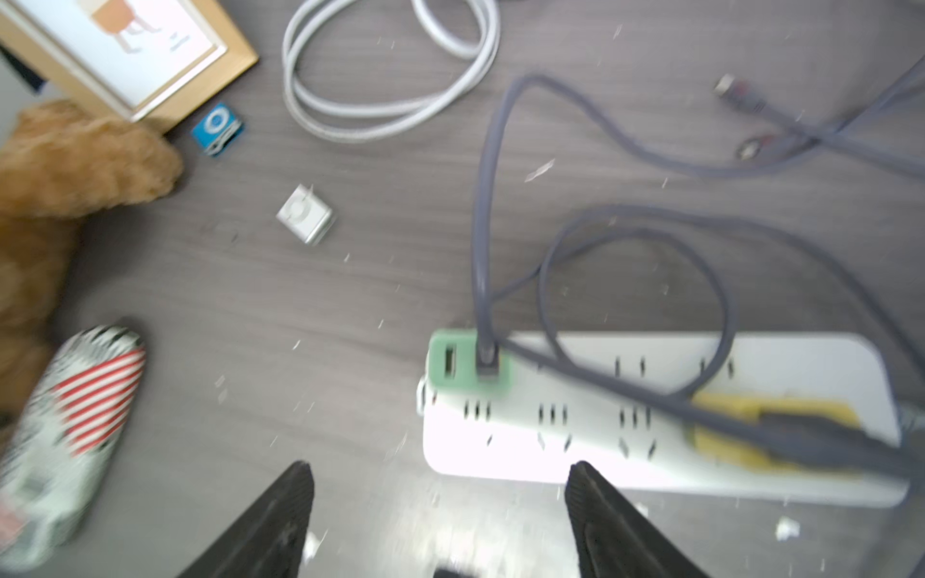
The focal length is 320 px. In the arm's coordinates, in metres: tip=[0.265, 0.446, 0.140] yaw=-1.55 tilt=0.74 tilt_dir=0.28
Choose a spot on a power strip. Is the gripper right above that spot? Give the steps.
Power strip: pixel (501, 450)
Going straight down, the gripper lands at: (485, 430)
Error right in the picture ≈ 0.008 m
Error up in the picture ≈ -0.009 m
Picture right, in the arm's axes = (cos(yaw), sin(yaw)) = (cos(-1.55), sin(-1.55)) = (0.021, -1.000)
Picture up, in the arm's axes = (-sin(yaw), cos(yaw)) = (1.000, 0.021)
Move = error right * picture right + error up * picture up = 0.008 * (0.021, -1.000) + (-0.009) * (1.000, 0.021) = (-0.009, -0.008) m
Target = tip + move = (0.265, 0.446) + (-0.009, -0.008) = (0.256, 0.438) m
Distance to move = sqrt((-0.009)^2 + (-0.008)^2) = 0.012 m
Lined up (within 0.02 m)? 0.012 < 0.02, so yes
